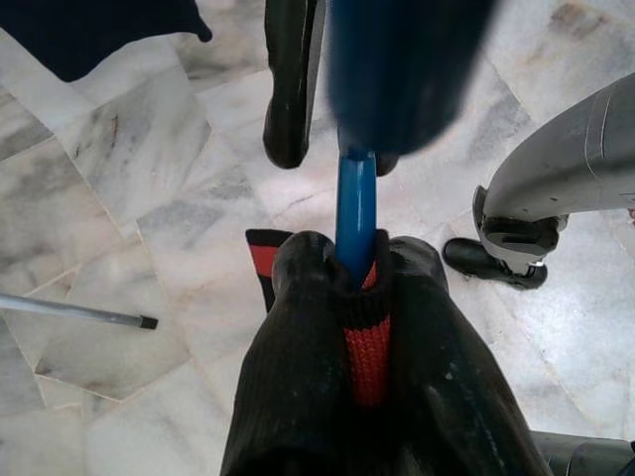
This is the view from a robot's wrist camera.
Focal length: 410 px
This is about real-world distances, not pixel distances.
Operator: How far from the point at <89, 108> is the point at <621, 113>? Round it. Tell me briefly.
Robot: Around 107 centimetres.
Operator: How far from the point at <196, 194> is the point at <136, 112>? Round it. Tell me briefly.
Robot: Around 27 centimetres.
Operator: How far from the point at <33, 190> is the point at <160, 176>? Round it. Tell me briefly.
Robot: Around 32 centimetres.
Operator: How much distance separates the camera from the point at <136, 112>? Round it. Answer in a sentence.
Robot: It's 96 centimetres away.
